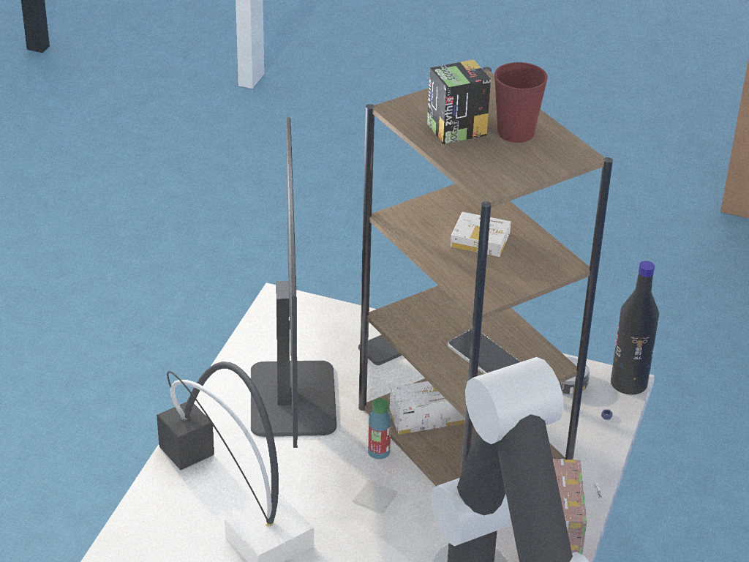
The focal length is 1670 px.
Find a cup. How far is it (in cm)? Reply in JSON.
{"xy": [518, 99], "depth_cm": 277.6}
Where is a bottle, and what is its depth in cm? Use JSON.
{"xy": [635, 336], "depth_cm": 330.9}
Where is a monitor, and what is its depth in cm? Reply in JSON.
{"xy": [309, 372], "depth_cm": 341.9}
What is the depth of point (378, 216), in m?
3.059
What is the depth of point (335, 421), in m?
3.304
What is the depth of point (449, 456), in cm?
323.0
